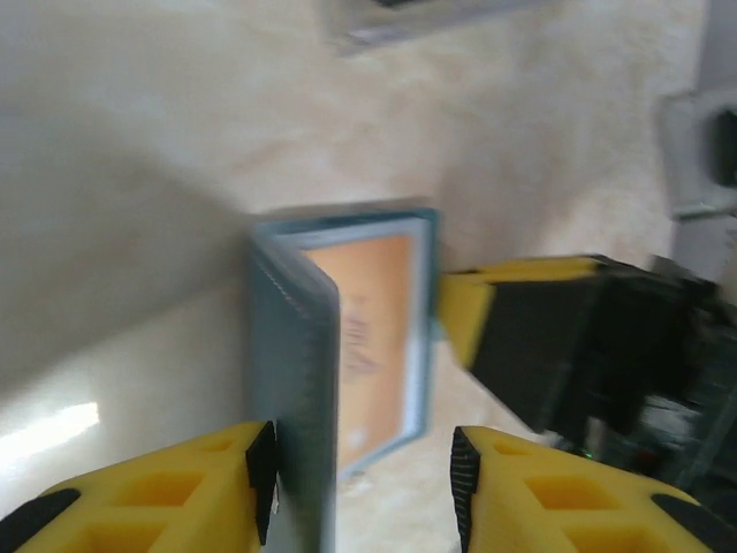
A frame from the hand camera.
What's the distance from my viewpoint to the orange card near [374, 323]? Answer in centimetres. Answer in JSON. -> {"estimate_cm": 16.6}
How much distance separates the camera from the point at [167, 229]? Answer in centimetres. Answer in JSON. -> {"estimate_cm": 11.9}
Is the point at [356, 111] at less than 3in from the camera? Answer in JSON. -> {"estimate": false}
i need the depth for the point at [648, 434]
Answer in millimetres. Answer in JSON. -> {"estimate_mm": 129}
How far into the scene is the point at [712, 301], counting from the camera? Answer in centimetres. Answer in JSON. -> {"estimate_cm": 14.8}
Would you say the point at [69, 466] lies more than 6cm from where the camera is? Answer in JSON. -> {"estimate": true}
